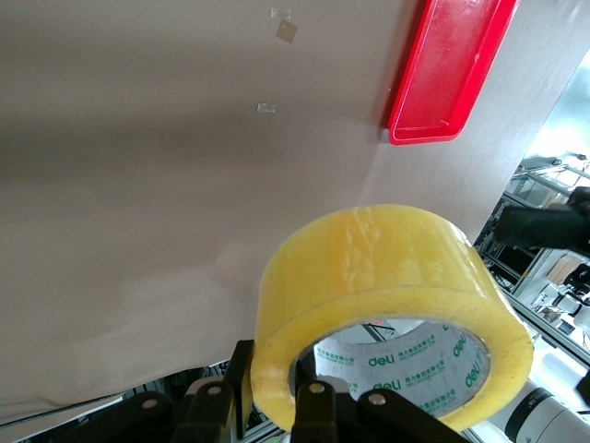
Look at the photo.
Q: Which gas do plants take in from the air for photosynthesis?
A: Carbon dioxide
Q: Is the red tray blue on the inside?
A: No
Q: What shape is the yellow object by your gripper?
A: A ring, like a hollow cylinder
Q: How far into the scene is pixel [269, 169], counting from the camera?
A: approx. 64.5 centimeters
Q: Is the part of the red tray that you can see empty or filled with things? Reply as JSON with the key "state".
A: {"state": "empty"}
